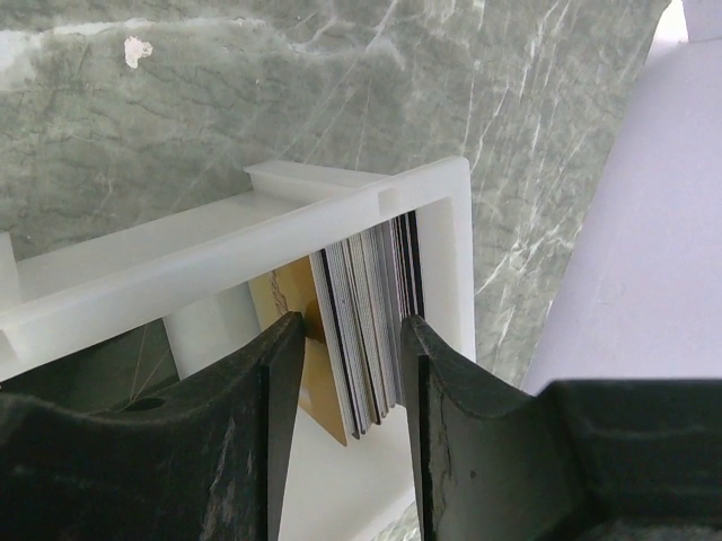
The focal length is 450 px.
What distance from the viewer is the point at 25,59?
0.124 meters

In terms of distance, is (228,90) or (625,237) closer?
(228,90)

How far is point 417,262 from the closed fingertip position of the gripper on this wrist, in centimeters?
2.7

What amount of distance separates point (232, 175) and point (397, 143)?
0.285 feet

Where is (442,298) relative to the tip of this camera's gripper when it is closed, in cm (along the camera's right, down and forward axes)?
(2.8, -0.6, 0.3)

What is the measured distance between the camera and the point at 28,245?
5.34 inches

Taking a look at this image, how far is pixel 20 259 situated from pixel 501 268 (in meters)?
0.265

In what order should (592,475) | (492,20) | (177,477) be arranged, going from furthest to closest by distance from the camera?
(492,20)
(177,477)
(592,475)

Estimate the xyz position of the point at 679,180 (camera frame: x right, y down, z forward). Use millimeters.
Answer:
(270, -75, 383)

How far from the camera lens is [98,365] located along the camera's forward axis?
155mm

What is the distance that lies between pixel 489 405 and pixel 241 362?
72 mm

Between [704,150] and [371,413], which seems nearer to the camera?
[371,413]

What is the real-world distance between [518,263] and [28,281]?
11.25 inches

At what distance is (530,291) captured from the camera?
1.133 feet

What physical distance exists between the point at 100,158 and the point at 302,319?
8.3 cm

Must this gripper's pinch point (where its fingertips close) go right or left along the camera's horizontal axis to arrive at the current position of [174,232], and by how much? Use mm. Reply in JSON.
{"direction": "left", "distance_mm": 59}

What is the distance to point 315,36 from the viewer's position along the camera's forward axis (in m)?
0.178

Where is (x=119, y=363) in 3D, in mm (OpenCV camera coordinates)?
(-91, 35, 159)

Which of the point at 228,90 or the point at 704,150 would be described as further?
the point at 704,150

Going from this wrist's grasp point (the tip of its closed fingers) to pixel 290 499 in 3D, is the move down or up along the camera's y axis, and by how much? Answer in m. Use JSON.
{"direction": "down", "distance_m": 0.066}

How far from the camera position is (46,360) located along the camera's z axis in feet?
0.254

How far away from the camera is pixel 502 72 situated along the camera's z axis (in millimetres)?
257

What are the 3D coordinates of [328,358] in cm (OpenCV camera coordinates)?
(-1.3, 2.9, 14.2)

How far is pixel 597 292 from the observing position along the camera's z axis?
406 millimetres

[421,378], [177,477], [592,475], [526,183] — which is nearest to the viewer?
[592,475]

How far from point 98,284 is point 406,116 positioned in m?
0.172

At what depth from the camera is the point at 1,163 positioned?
127 mm
